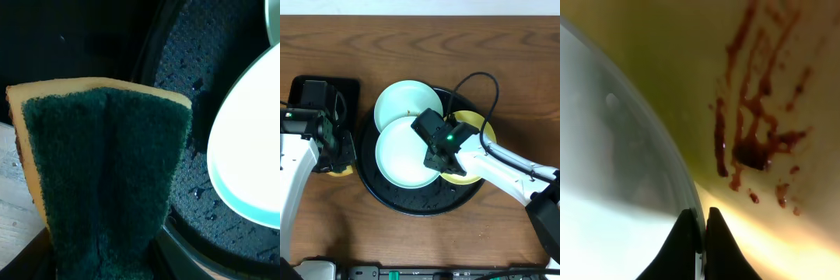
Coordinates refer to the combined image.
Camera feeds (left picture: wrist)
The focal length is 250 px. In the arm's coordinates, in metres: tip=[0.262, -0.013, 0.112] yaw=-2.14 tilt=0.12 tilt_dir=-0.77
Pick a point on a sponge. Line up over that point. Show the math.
Sponge: at (105, 171)
Where the gripper would land: (100, 230)
Gap right in the picture ≈ 0.000 m
Gap up in the picture ≈ 0.033 m
Picture right, in the arm's axes = (cos(yaw), sin(yaw)) = (cos(-2.14), sin(-2.14)) = (-0.539, -0.842)
Picture up, in the arm's axes = (-sin(yaw), cos(yaw)) = (0.842, -0.539)
Move = gap right × picture right + gap up × picture up = 0.000 × (-0.539, -0.842) + 0.033 × (0.842, -0.539) = (0.028, -0.018) m
New position = tip + move = (0.262, -0.013) + (0.028, -0.018) = (0.290, -0.031) m
Distance to move = √(0.028² + (-0.018)²) = 0.033 m
Lined up before moving (within 0.02 m)? 0.033 ≥ 0.02, so no
